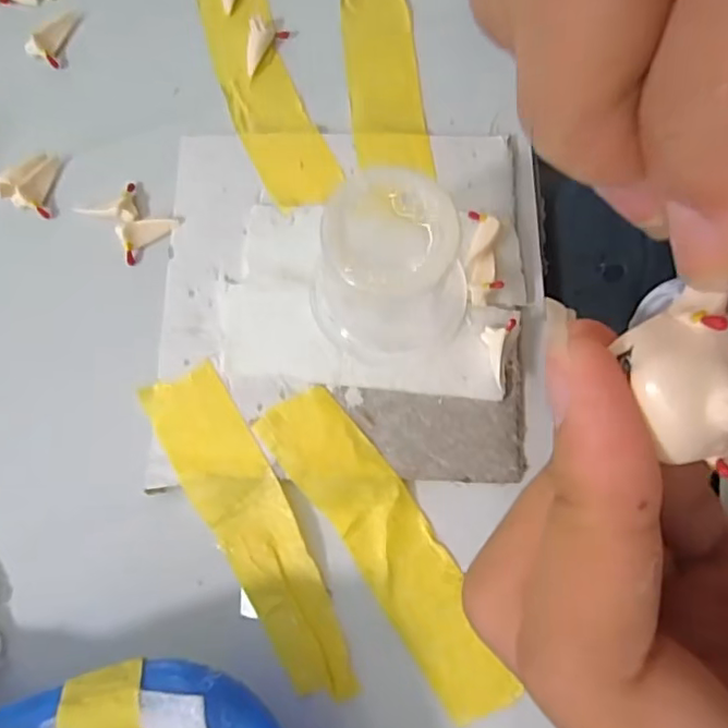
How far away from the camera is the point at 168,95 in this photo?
0.179 metres

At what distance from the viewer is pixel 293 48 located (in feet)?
0.591

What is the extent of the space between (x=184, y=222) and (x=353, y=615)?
108 millimetres

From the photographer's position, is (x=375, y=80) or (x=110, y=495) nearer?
(x=110, y=495)

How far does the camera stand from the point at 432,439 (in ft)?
0.493

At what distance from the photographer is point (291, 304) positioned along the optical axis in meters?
0.156

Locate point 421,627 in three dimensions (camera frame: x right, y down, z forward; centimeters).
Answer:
(1.3, 6.1, 14.2)

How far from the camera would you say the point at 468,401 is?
15.1cm

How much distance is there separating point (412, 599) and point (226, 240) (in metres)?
0.101

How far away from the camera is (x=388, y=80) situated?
0.176m

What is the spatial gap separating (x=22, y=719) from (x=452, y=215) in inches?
4.95

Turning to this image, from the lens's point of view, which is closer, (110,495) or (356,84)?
(110,495)

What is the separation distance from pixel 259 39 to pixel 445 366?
106 millimetres

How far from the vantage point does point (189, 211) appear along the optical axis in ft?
0.549

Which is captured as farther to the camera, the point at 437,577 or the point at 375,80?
the point at 375,80

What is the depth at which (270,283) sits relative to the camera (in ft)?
0.518

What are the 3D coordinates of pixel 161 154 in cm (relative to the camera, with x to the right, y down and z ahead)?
(-5.5, -5.7, 17.4)

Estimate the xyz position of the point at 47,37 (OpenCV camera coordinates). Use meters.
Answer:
(-0.090, -0.092, 0.181)

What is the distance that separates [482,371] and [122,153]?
0.379 ft

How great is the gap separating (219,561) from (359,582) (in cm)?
3.4

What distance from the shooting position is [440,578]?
5.68 inches
